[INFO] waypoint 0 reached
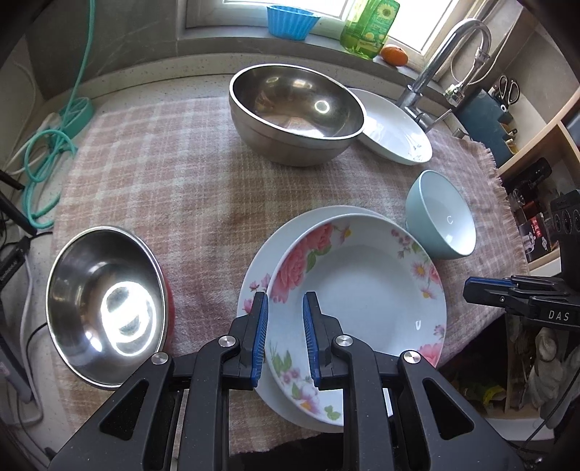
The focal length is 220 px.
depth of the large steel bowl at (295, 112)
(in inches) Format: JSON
{"result_in": 9.0}
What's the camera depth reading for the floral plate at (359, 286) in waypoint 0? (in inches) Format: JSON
{"result_in": 7.5}
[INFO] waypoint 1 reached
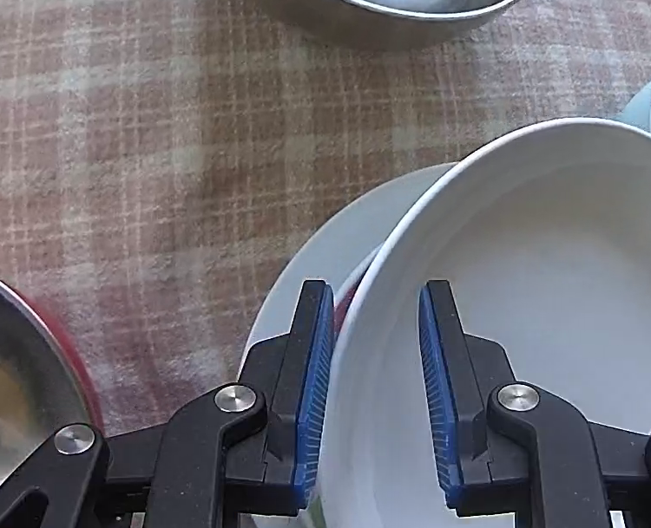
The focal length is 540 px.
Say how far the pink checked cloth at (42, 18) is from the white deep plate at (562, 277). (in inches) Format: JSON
{"result_in": 9.0}
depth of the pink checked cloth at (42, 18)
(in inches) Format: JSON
{"result_in": 7.4}
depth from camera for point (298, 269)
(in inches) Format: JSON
{"result_in": 7.2}
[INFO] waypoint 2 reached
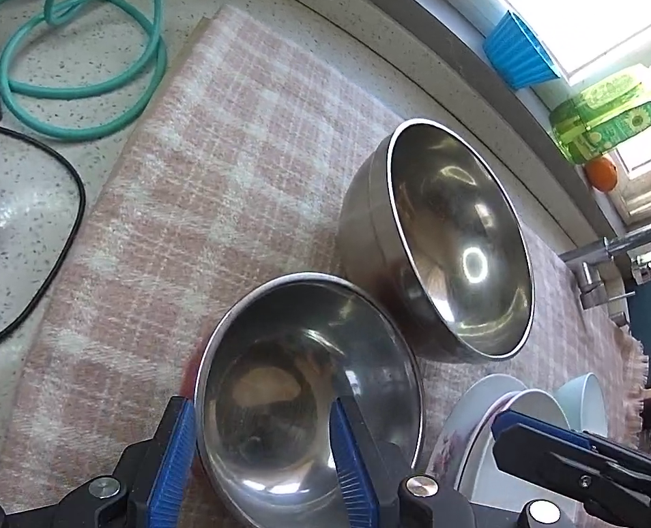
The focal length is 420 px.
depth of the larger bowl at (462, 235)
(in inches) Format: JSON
{"result_in": 10.9}
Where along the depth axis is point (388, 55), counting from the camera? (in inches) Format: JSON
{"result_in": 18.2}
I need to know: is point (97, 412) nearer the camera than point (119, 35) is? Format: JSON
{"result": true}
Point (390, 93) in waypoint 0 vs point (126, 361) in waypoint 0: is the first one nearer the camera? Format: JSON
{"result": false}
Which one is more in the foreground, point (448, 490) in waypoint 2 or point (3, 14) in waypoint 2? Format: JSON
{"result": "point (448, 490) in waypoint 2"}
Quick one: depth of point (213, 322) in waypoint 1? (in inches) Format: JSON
{"result_in": 8.0}
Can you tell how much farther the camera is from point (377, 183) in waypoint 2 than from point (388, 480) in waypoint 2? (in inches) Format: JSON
{"result_in": 4.7}
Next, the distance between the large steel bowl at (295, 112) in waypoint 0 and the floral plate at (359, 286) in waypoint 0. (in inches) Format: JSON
{"result_in": 7.9}
